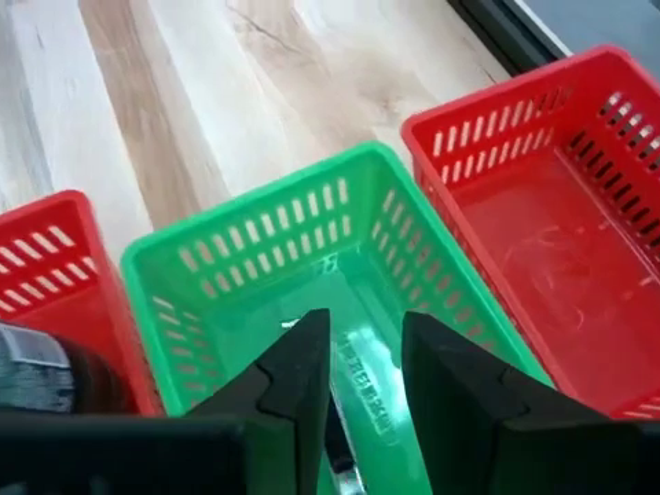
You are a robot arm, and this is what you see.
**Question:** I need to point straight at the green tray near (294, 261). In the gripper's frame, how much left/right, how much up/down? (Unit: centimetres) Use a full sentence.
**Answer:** To center the green tray near (294, 261) on the tool axis, the gripper moves 2.5 cm left and 2.4 cm down.

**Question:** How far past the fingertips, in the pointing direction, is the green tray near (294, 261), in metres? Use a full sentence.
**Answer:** The forward distance from the fingertips along the approach axis to the green tray near (294, 261) is 0.100 m.

